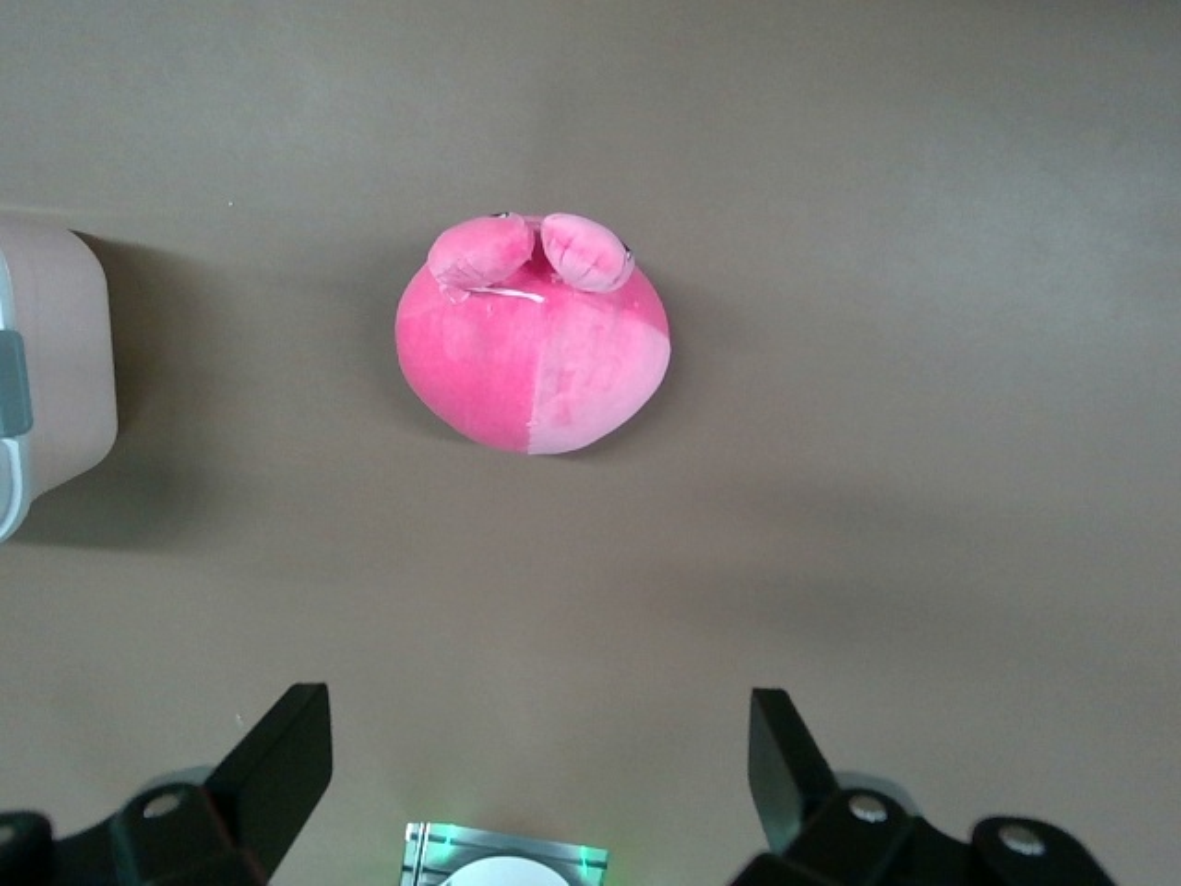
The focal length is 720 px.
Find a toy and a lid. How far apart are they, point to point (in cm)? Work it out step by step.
Toy: pixel (530, 327), depth ≈ 42.8 cm
Lid: pixel (13, 370), depth ≈ 43.2 cm
Difference across the image ≈ 31.8 cm
Depth difference = 43.2 − 42.8 = 0.4 cm
Total distance = √(difference across the image² + depth difference²) = √(31.8² + 0.4²) = 31.8 cm
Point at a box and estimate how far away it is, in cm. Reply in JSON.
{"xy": [59, 423], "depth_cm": 48.6}
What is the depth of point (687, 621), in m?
0.626
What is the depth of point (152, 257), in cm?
55.2
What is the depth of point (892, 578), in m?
0.619
